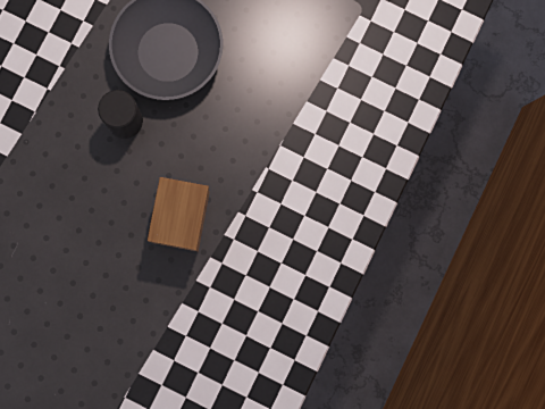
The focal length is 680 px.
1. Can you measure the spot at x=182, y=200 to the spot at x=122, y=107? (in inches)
4.1 inches
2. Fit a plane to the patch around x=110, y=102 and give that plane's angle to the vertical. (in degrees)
90°
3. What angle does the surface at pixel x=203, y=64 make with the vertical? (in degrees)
45°
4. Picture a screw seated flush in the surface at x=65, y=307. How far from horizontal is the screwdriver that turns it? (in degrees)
90°
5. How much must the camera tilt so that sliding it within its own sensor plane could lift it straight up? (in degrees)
83°
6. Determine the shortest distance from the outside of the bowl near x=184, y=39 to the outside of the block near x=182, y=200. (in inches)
3.1 inches
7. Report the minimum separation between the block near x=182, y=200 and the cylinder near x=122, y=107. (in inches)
2.3 inches
